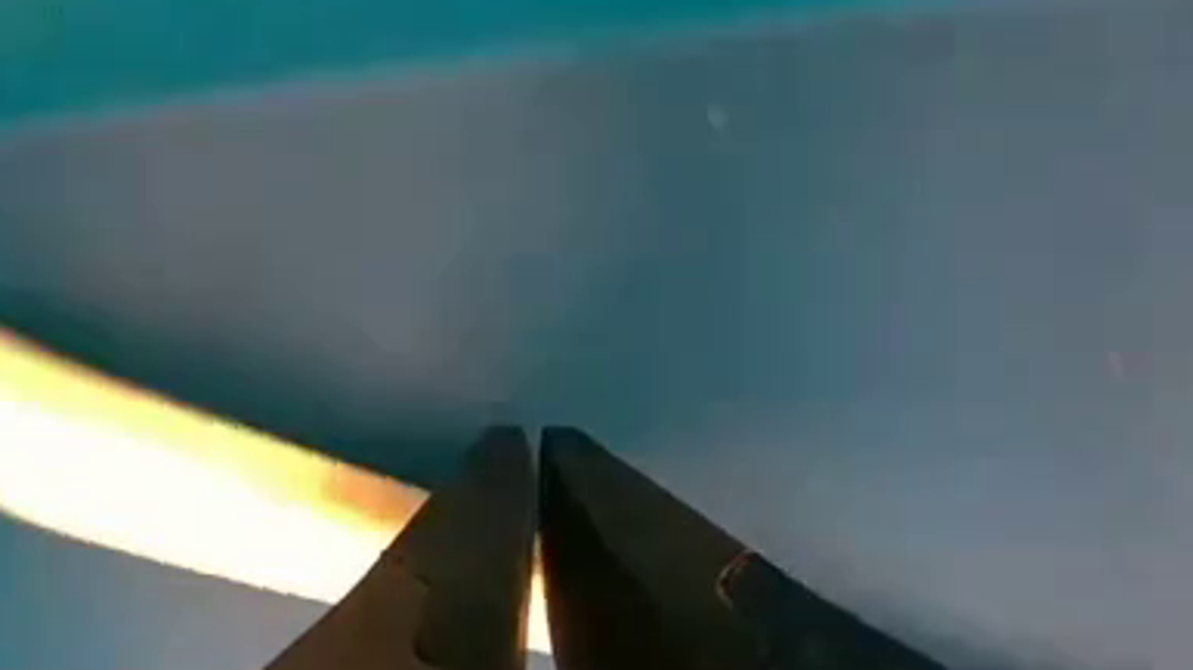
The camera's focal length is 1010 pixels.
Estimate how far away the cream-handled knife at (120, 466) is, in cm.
13.2
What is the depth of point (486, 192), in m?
0.123
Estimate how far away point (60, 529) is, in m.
0.134
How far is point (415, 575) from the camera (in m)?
0.071
